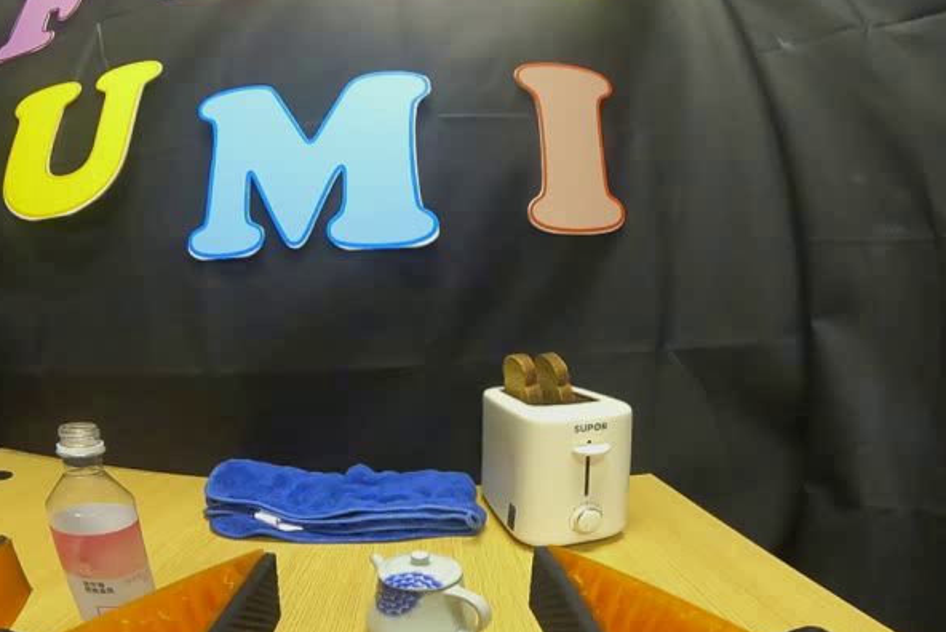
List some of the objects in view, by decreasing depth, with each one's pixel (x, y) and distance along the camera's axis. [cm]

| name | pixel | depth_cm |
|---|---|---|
| blue letter M | [366, 140] | 67.3 |
| yellow letter U | [31, 191] | 64.8 |
| blue towel | [245, 498] | 55.0 |
| white toaster | [556, 474] | 46.3 |
| clear plastic bottle | [95, 527] | 23.5 |

